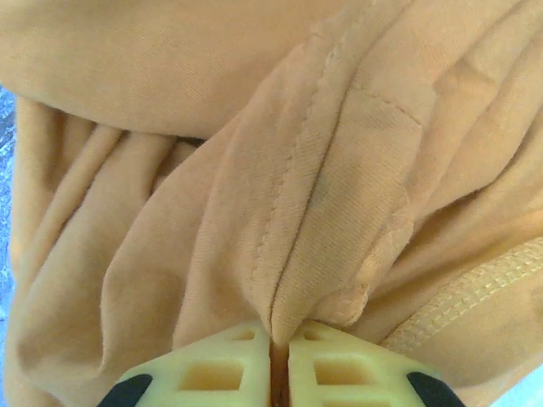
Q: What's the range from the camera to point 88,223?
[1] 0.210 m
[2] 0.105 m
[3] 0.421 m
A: [2] 0.105 m
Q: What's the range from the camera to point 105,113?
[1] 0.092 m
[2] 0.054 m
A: [1] 0.092 m
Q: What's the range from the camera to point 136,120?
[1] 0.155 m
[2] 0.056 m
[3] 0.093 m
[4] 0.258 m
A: [3] 0.093 m
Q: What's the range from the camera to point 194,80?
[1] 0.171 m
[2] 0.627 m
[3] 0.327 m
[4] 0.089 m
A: [4] 0.089 m
